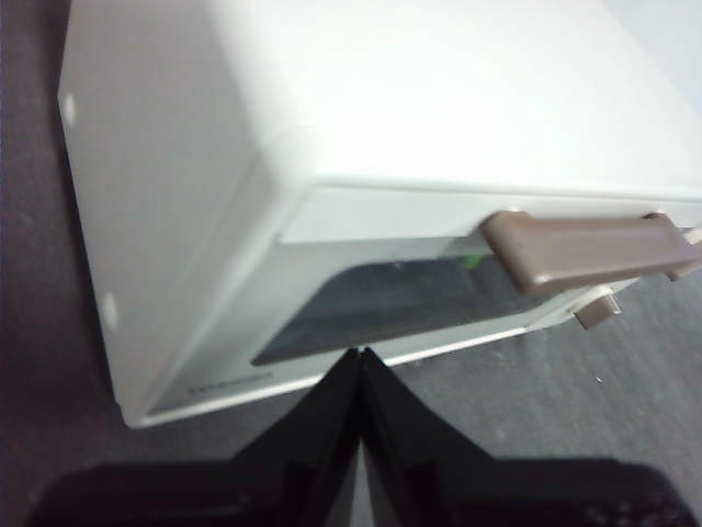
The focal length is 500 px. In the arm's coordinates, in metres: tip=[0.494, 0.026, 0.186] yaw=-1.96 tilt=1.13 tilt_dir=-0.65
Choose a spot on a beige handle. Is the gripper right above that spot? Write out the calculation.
Beige handle: at (593, 250)
Going straight down, the gripper lands at: (200, 516)
Offset right in the image ≈ 0.083 m
Offset up in the image ≈ 0.055 m
Image right, in the arm's axes = (cos(yaw), sin(yaw)) = (cos(-1.96), sin(-1.96)) = (-0.379, -0.925)
Image up, in the arm's axes = (-sin(yaw), cos(yaw)) = (0.925, -0.379)
Move = offset right × image right + offset up × image up = 0.083 × (-0.379, -0.925) + 0.055 × (0.925, -0.379) = (0.019, -0.098) m
New position = tip + move = (0.494, 0.026) + (0.019, -0.098) = (0.513, -0.072) m
Distance to move = √(0.019² + (-0.098)²) = 0.100 m
Lined up (within 0.02 m)? 0.100 ≥ 0.02, so no
